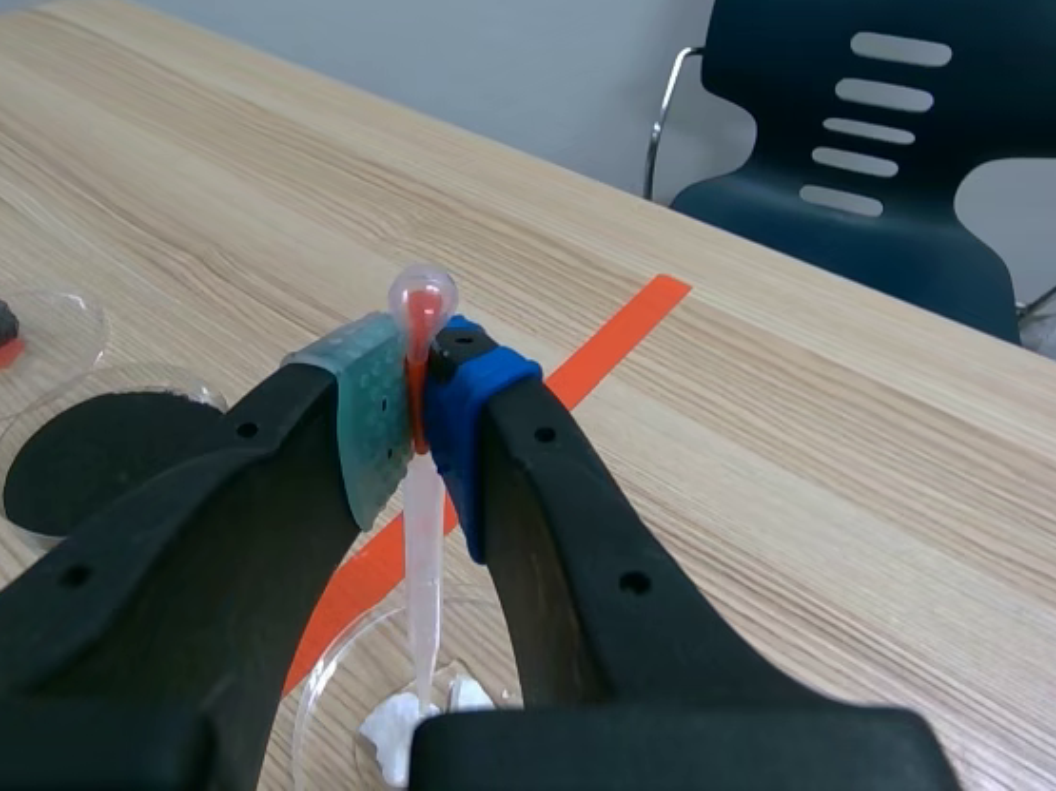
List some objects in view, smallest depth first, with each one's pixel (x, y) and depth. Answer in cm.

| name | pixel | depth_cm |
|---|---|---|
| white chunk | [391, 727] | 21.5 |
| white chunk | [465, 694] | 22.2 |
| clear petri dish | [370, 662] | 24.1 |
| orange tape strip | [370, 575] | 26.5 |
| black powder | [92, 453] | 29.9 |

